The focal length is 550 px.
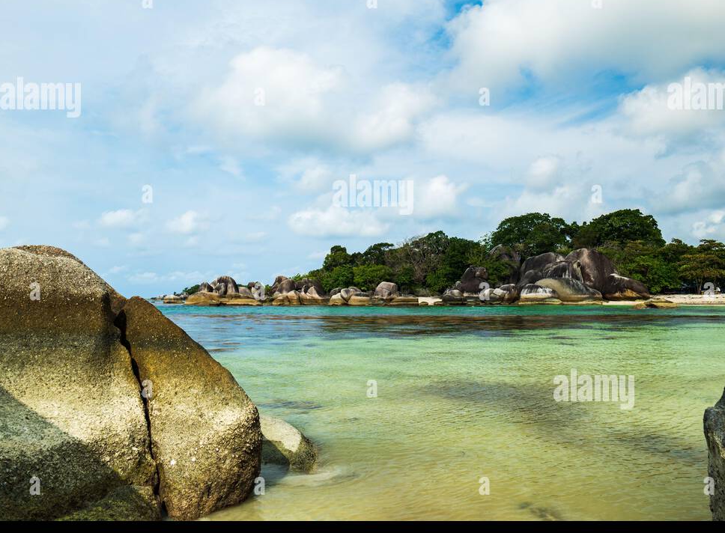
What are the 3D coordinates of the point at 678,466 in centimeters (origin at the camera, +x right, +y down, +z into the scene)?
(364, 230, 646)

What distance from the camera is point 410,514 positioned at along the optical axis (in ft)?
17.1

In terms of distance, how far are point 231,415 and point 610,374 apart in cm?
1094

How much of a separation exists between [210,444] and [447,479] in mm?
2616

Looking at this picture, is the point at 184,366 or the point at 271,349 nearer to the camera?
the point at 184,366

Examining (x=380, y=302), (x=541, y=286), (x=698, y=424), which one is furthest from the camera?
(x=380, y=302)

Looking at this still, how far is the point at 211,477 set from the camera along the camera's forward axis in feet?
16.6

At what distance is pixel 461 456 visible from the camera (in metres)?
7.01

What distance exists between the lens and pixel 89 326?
525 centimetres

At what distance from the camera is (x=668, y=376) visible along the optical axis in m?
12.8

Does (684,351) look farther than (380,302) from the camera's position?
No

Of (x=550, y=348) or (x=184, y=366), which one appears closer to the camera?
(x=184, y=366)

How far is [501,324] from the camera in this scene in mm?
31158

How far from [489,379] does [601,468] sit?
254 inches

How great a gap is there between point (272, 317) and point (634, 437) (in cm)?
4034

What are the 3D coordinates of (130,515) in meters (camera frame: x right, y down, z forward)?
(-1.93, 2.06, 4.78)

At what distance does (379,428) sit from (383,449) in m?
1.19

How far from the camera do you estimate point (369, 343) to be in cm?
2235

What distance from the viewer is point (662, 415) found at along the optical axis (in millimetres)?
9122

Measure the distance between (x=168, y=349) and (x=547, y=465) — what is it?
177 inches

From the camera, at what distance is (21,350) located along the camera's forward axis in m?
4.93

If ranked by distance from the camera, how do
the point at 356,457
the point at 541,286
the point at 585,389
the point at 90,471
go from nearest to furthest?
the point at 90,471 < the point at 356,457 < the point at 585,389 < the point at 541,286
